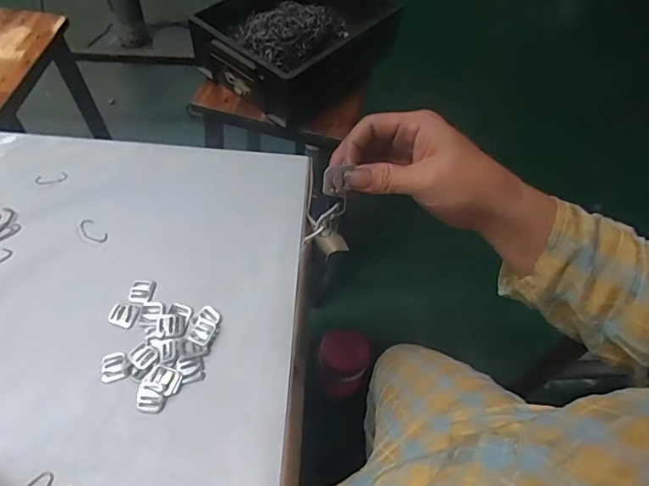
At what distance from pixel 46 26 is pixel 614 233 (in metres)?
1.059

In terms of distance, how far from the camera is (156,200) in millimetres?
567

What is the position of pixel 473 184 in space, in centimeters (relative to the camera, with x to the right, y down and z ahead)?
(9.8, -3.8, 32.7)

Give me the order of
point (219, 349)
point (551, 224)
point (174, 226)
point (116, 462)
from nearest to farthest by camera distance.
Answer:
point (551, 224) → point (116, 462) → point (219, 349) → point (174, 226)

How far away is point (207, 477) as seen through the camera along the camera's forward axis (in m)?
0.415

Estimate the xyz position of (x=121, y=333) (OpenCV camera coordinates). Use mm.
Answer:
(-197, 88, 480)

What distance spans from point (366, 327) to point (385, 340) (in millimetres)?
67

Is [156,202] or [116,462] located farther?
[156,202]

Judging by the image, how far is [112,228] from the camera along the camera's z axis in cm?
54.8

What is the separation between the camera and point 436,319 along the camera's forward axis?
137.9cm

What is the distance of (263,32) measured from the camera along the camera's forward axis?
852 mm

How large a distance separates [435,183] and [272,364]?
24.9 centimetres

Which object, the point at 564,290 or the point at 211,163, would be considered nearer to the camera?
the point at 564,290

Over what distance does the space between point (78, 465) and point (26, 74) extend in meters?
0.800

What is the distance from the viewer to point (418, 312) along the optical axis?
137.9cm

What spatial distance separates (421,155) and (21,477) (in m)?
0.410

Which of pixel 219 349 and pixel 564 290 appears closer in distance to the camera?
pixel 564 290

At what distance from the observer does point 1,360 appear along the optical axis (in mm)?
457

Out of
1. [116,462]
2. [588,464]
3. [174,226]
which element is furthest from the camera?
[174,226]

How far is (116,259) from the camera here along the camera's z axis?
52.6 centimetres

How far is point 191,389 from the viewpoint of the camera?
456 millimetres

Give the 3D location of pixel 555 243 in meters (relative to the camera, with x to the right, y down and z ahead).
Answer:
(0.159, 0.000, 0.342)

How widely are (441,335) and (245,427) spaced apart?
3.390 feet
